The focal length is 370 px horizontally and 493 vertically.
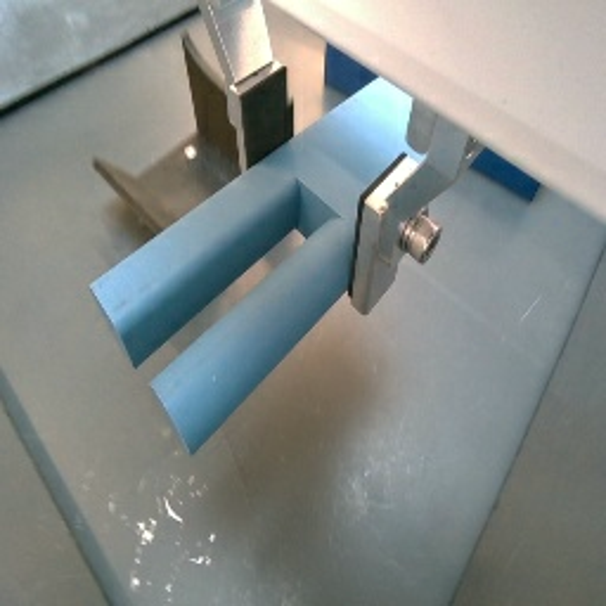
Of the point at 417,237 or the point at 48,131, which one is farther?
the point at 48,131

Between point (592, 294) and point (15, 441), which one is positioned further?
point (592, 294)

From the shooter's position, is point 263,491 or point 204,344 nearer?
point 204,344

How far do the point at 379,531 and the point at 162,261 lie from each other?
0.518 ft

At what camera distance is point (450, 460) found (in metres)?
0.22

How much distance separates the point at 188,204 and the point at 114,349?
0.11m

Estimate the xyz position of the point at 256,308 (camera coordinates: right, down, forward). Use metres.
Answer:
(-0.012, 0.001, 0.114)

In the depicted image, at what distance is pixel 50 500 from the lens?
196 mm

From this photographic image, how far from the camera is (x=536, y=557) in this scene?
0.17m

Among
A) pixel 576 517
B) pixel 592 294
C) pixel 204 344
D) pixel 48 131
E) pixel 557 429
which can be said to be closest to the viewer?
pixel 204 344

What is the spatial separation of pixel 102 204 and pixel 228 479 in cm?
21.7

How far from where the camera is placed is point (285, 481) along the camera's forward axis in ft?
0.69

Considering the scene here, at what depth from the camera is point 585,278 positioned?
281 millimetres

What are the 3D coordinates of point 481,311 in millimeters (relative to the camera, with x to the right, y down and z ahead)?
(135, 5, 267)

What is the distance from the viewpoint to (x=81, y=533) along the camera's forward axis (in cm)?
19.9

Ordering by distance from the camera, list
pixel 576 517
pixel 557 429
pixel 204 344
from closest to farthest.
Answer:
pixel 204 344 < pixel 576 517 < pixel 557 429

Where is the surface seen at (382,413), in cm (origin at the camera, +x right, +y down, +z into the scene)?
(5.4, 5.2, 23.1)

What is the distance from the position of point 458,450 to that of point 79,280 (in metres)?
0.28

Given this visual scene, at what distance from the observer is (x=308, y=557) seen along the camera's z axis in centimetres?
19.4

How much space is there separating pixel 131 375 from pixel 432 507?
0.640ft

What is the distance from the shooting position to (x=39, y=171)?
1.108 feet

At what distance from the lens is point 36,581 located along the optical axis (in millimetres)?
168

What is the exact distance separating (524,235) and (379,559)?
230 millimetres
